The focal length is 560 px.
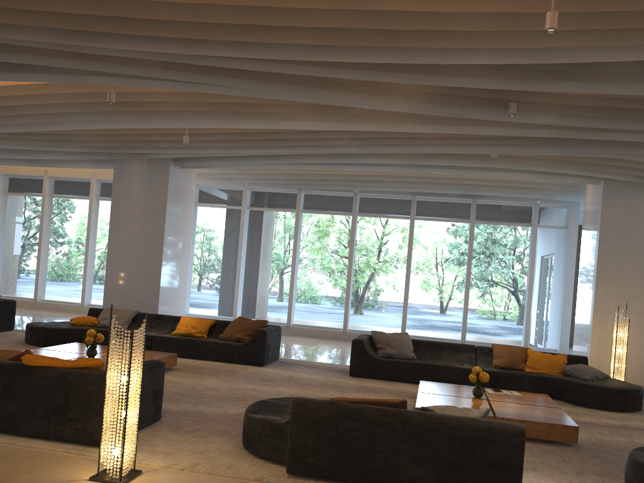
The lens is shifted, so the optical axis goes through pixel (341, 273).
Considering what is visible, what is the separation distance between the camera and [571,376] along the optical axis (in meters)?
8.22

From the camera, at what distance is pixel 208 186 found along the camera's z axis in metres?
14.0

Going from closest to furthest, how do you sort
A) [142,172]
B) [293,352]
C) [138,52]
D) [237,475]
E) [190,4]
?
[237,475] → [190,4] → [138,52] → [293,352] → [142,172]

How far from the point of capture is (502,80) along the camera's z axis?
5.56 m

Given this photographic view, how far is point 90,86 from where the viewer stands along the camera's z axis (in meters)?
7.93

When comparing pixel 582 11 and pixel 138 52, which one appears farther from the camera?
pixel 138 52

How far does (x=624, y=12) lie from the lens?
445 cm

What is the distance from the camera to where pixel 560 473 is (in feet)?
15.4

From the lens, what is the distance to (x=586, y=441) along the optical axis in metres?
5.77

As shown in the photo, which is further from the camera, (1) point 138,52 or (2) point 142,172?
(2) point 142,172

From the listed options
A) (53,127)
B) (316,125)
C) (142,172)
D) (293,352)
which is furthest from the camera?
(142,172)

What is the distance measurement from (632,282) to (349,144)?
558cm

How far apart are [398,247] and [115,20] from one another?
8.97 meters

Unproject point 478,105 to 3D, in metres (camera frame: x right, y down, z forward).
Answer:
(1.57, -1.92, 6.40)

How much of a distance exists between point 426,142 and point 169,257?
6.15 meters

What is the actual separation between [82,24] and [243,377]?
4.63 meters

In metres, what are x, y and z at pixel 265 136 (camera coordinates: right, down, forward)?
(-1.25, -2.27, 9.19)

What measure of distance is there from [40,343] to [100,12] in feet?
18.8

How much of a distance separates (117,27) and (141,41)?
234 millimetres

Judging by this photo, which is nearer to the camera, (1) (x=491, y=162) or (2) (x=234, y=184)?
(1) (x=491, y=162)

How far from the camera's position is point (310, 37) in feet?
16.5

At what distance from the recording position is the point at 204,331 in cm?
919

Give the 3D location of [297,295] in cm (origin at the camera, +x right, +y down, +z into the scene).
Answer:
(-107, 53, 1365)
